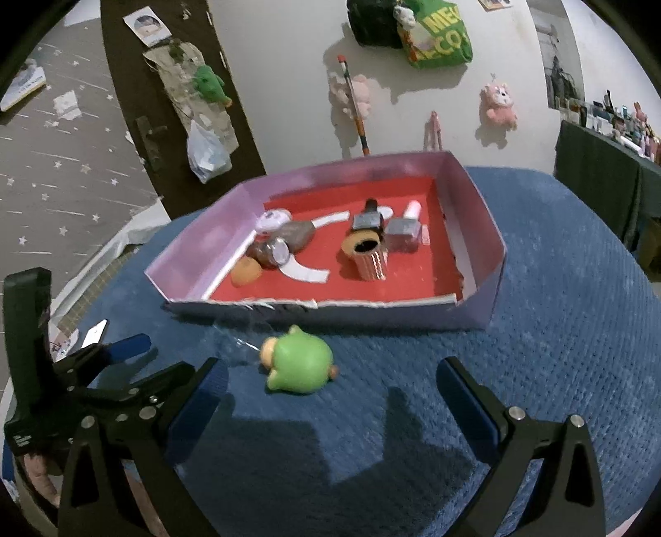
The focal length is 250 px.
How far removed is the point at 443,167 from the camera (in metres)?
0.27

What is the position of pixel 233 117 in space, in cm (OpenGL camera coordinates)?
(-56.1, 97.0, -113.6)

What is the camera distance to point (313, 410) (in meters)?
0.15

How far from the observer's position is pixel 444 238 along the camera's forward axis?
0.24 meters

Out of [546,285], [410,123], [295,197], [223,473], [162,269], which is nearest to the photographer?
[223,473]

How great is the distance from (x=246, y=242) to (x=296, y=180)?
116 mm

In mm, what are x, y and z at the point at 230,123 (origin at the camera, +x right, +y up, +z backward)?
(-542, 883, -1082)

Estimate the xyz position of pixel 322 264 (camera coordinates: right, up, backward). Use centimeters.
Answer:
(-0.9, 2.4, -26.2)

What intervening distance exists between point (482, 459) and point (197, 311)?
0.25 meters

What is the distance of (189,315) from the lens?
0.26 m

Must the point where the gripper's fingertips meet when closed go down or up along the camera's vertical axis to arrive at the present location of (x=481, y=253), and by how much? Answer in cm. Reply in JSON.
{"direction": "up", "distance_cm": 6.2}

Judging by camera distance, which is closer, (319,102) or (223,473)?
(223,473)

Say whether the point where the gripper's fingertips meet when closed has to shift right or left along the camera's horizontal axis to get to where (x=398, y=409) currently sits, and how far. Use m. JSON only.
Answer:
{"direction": "right", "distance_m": 0.039}

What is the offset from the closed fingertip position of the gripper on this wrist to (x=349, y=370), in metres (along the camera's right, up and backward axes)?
(0.012, -0.020, -0.038)

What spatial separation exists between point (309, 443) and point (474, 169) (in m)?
0.47

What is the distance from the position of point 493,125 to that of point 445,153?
117.5 cm

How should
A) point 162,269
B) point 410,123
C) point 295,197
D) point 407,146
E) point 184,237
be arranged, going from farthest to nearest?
point 407,146
point 410,123
point 295,197
point 184,237
point 162,269

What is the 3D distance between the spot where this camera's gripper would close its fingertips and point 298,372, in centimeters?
3.1

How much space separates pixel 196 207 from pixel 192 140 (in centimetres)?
32.1

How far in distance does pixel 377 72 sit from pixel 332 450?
1.43 meters

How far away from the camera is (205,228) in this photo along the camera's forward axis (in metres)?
0.31

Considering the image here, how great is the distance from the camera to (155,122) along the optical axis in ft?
2.29

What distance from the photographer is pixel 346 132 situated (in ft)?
3.97

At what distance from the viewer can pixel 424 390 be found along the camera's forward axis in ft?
0.46

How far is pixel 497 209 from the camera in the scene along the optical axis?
26.2 cm

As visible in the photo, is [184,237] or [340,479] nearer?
[340,479]

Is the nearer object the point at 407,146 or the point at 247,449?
the point at 247,449
